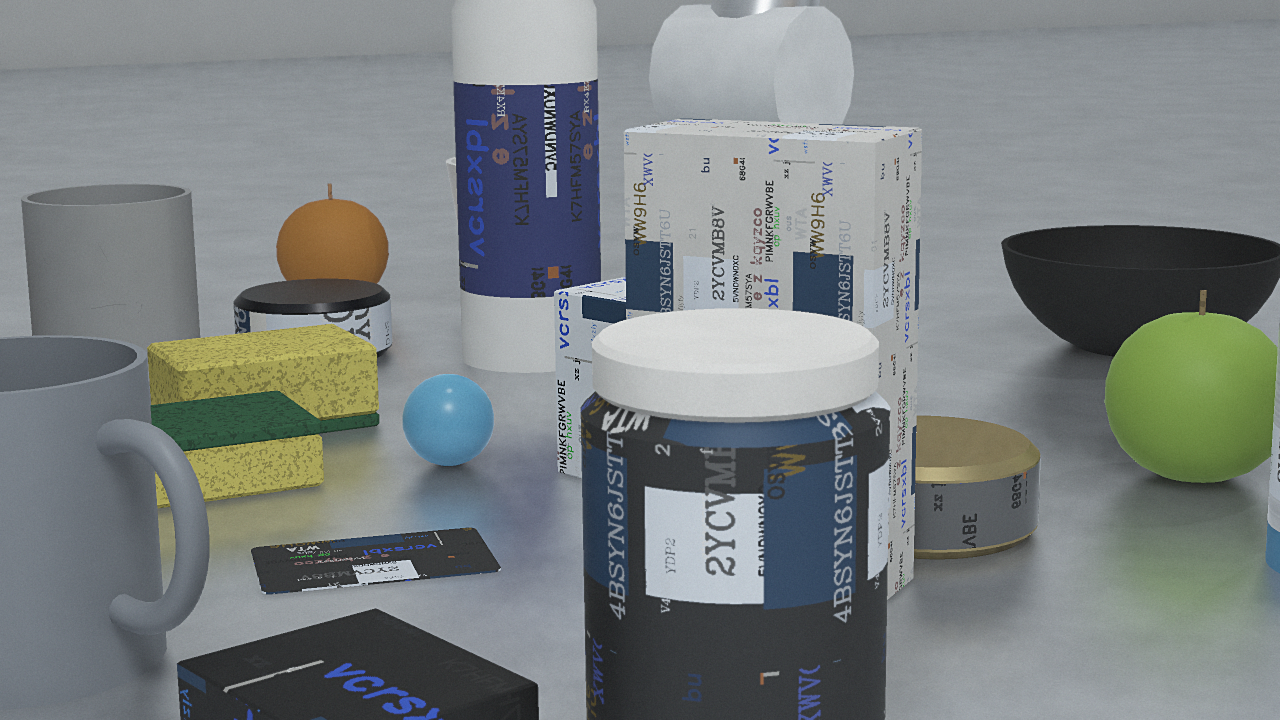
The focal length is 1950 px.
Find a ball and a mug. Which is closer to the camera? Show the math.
Ball: pixel (448, 419), depth ≈ 82.7 cm
Mug: pixel (112, 262), depth ≈ 98.9 cm
Comparison: 82.7 < 98.9
Answer: ball
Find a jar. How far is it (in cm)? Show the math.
Position in the image: (735, 518)
Edge pixels: (583, 514), (888, 514)
Size in the image = 888 − 583 = 305 px
Physical size ≈ 8.0 cm
Distance = focal length × physical size / size in the image = 1950 × 8.0 / 305 = 51.1 cm
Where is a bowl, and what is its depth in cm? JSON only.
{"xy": [1135, 294], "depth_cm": 99.5}
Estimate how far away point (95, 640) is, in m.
0.60
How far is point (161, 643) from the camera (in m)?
0.63
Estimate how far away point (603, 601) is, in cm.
51.3
